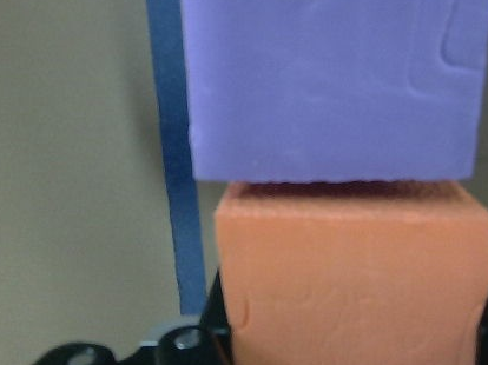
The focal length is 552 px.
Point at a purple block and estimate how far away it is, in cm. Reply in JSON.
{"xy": [334, 22], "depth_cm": 10.2}
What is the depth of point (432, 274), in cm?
11.2
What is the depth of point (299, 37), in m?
0.10
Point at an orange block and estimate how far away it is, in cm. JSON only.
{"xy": [352, 283], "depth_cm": 11.3}
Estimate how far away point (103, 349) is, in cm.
10.4
